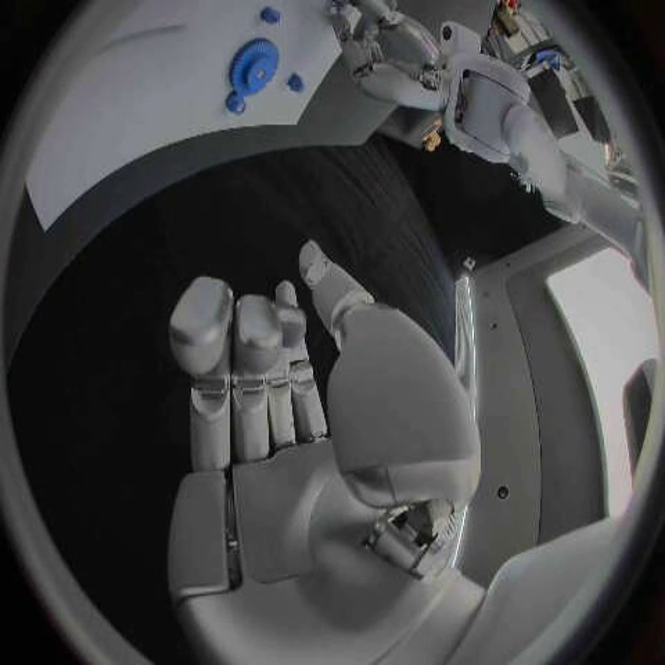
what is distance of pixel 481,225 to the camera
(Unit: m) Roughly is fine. 1.90
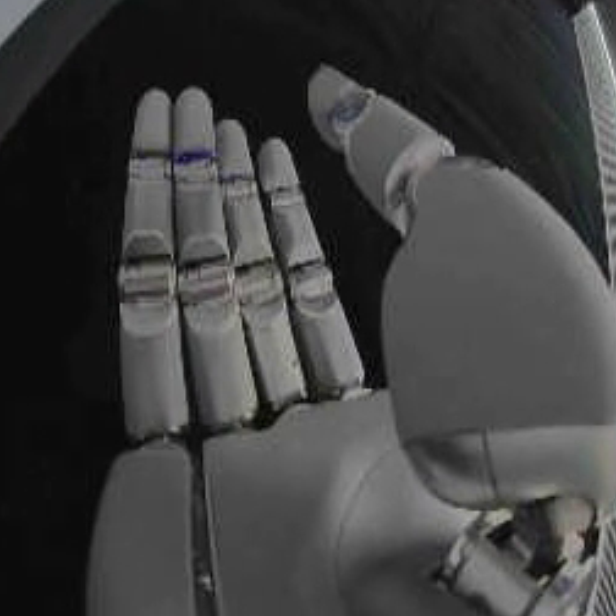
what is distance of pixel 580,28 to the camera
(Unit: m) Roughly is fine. 1.51
